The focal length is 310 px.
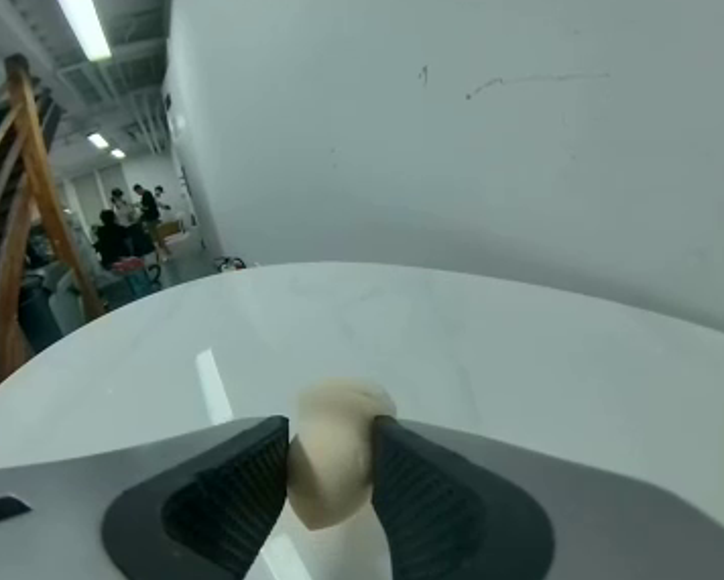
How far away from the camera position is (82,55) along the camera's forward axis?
6.038ft

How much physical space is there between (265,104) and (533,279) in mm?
757

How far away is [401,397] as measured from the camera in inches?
7.89

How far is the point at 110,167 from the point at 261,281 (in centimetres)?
520.7

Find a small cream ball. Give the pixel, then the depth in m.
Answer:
(336, 454), 0.110 m

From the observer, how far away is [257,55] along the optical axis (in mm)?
635

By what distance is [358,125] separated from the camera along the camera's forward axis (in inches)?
17.27

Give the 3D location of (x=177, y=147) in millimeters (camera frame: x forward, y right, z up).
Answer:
(2889, -2057, 1600)

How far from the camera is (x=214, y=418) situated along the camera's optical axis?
204 mm

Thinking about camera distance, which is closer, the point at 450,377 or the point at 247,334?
the point at 450,377

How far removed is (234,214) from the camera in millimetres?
1607

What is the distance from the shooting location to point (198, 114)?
1.609 m

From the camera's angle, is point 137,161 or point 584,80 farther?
point 137,161

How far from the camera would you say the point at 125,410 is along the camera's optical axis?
0.711ft

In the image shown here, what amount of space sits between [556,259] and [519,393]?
15.7cm

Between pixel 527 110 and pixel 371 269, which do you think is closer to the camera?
pixel 527 110

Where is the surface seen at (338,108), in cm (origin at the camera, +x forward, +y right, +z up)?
(46.4, -3.5, 30.2)

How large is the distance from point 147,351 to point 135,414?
110 millimetres
